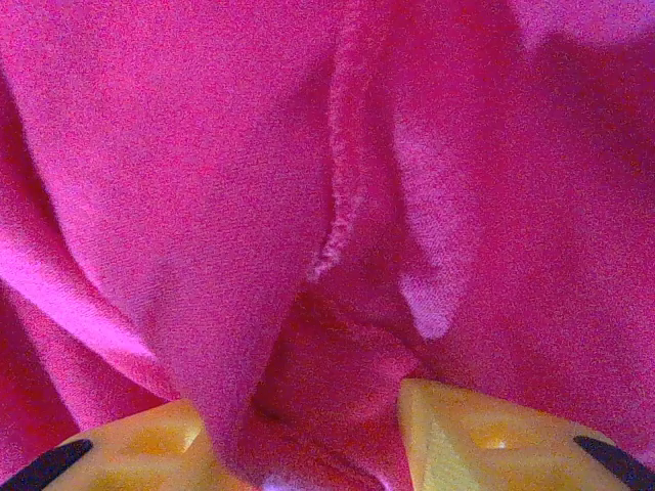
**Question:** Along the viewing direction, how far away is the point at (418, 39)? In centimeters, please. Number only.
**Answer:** 6.7

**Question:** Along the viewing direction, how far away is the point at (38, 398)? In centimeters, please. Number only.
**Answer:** 9.8

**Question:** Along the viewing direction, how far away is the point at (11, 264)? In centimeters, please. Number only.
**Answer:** 8.0

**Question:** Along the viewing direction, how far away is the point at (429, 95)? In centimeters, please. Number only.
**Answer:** 6.9

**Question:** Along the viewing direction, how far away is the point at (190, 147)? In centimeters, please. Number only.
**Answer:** 7.2

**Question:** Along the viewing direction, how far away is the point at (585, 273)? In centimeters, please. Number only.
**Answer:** 7.6

